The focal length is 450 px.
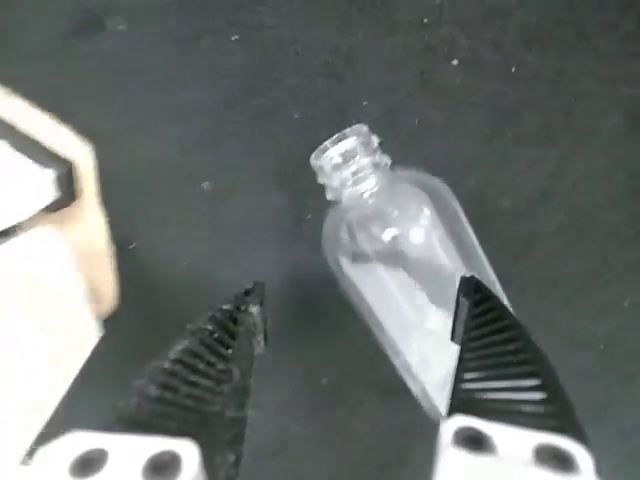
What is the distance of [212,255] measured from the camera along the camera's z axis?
0.515 ft

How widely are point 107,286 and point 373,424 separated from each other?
12.4cm

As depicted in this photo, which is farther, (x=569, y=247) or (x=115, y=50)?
(x=569, y=247)

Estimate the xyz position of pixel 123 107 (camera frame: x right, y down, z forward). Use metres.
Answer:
(-0.056, -0.037, 0.134)

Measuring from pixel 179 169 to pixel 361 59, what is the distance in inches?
2.54

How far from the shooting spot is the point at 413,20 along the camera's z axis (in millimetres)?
127

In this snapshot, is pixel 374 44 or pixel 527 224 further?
pixel 527 224

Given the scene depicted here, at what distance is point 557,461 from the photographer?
0.236ft

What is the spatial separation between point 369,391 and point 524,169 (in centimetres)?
10.7

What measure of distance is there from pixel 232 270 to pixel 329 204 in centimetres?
4.2

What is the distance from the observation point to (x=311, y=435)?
200mm

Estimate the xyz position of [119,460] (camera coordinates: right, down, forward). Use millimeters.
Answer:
(-31, 36, 73)

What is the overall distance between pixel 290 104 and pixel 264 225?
4.1 centimetres

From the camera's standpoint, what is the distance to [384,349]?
0.181m

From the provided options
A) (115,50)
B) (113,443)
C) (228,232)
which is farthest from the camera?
(228,232)

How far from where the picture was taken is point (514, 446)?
0.074 metres

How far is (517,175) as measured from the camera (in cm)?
15.0

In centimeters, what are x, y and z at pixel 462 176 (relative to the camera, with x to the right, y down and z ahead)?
(4.8, -1.9, 14.9)

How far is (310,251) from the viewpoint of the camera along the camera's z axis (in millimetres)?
159

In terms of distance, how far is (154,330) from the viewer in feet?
0.558

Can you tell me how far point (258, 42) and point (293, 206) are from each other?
2.00 inches

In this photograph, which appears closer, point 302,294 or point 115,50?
point 115,50

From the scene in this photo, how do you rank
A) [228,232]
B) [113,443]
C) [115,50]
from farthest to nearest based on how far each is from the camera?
1. [228,232]
2. [115,50]
3. [113,443]
